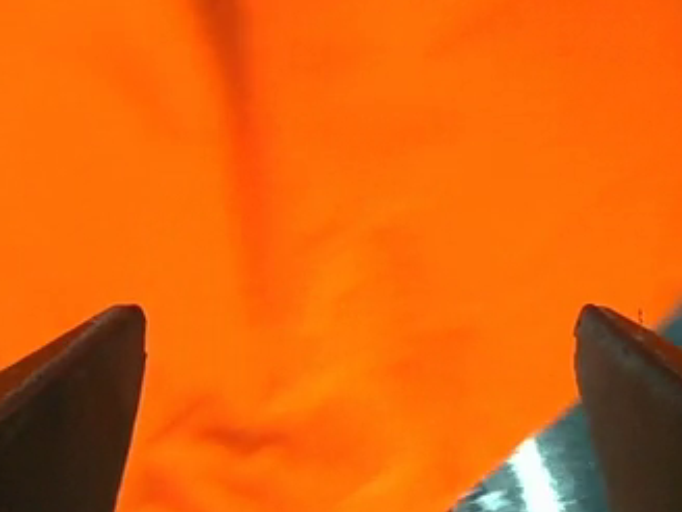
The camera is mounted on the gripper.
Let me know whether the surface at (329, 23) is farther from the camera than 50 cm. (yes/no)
no
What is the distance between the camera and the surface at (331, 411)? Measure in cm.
31.6 cm
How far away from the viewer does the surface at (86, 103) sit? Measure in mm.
287 mm
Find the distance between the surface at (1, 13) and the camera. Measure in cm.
27.8 cm
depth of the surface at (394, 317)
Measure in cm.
28.7 cm
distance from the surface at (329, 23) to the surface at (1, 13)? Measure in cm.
12.0 cm
